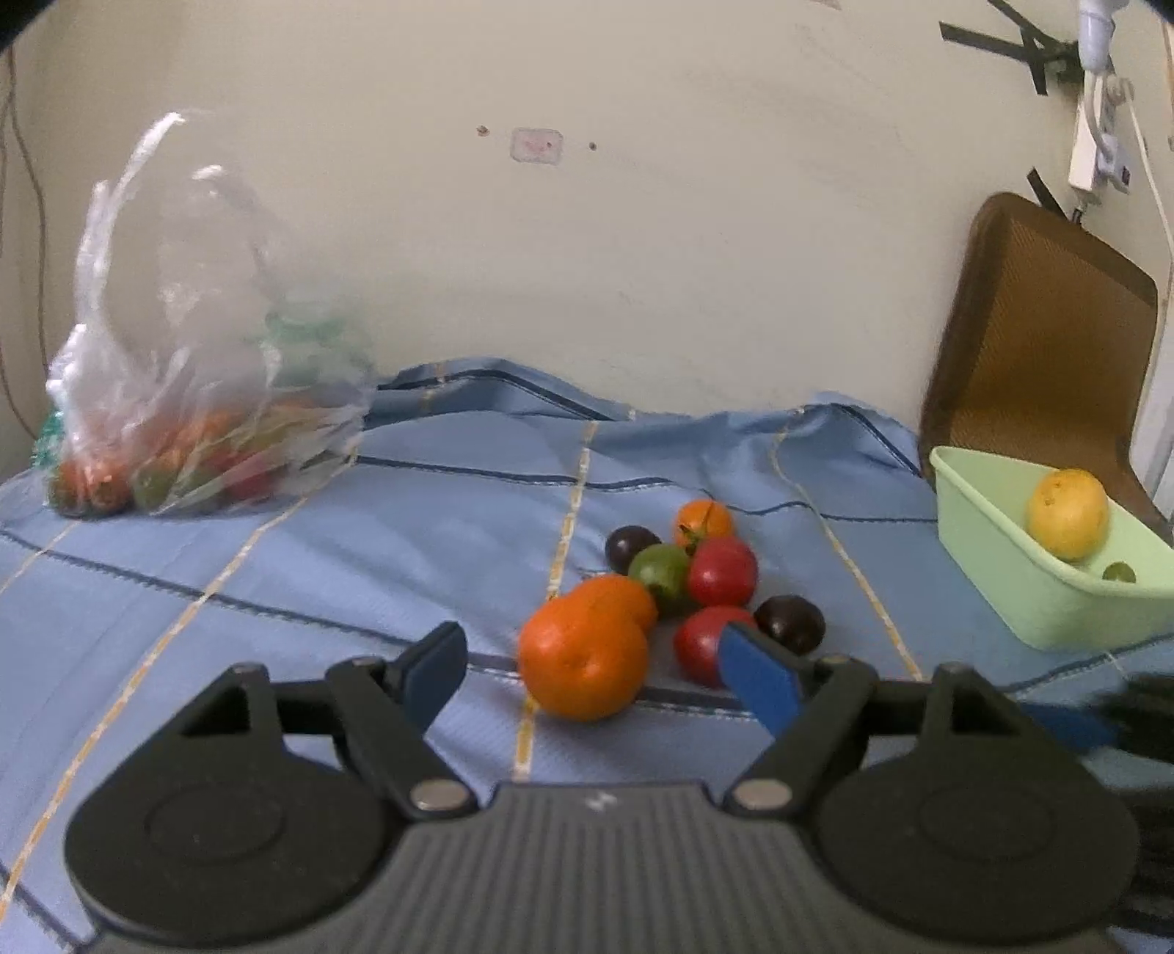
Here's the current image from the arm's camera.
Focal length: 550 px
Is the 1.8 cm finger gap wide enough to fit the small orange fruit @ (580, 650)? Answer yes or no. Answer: No
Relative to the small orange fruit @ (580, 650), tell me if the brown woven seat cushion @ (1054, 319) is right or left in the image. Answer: right
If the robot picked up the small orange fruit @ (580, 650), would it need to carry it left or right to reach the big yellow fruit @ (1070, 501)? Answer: right
